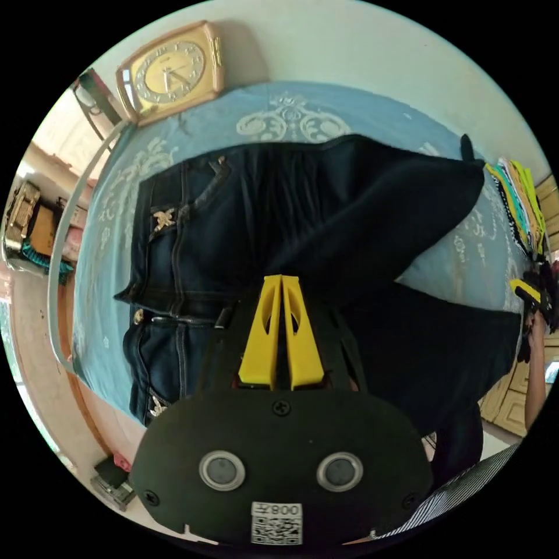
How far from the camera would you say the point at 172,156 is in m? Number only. 0.235
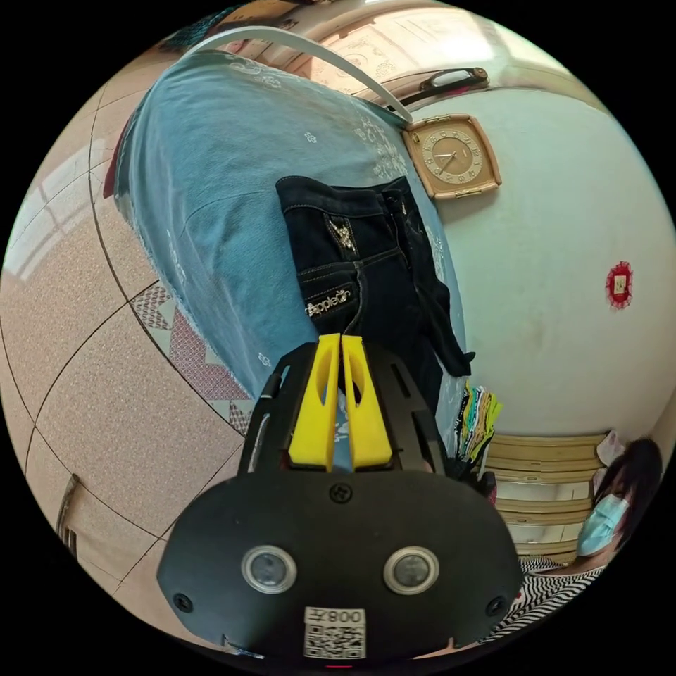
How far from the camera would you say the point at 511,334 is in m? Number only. 1.114
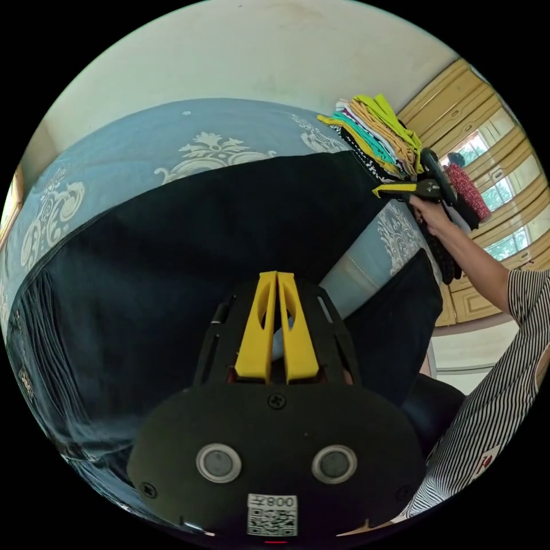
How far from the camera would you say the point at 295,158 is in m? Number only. 0.265
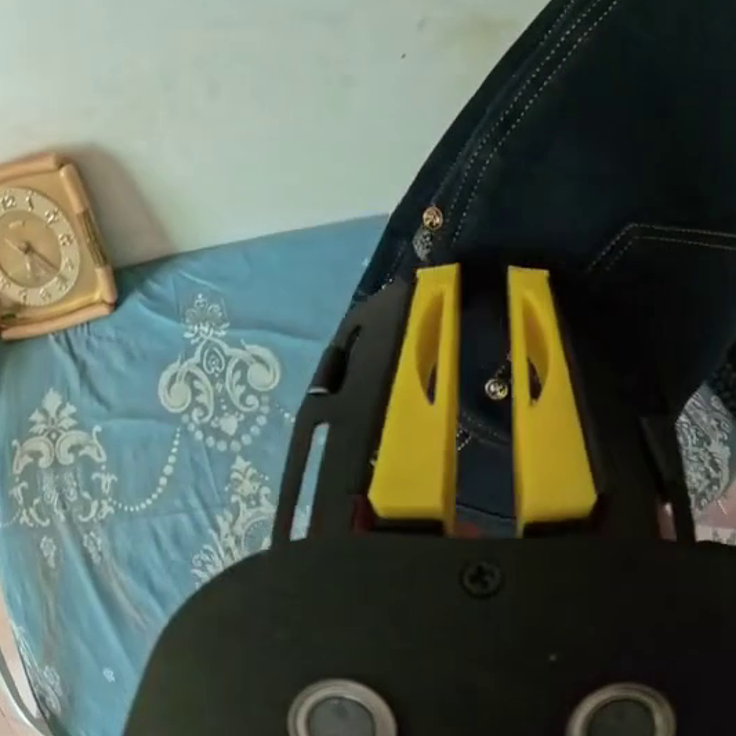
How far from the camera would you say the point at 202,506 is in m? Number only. 0.573
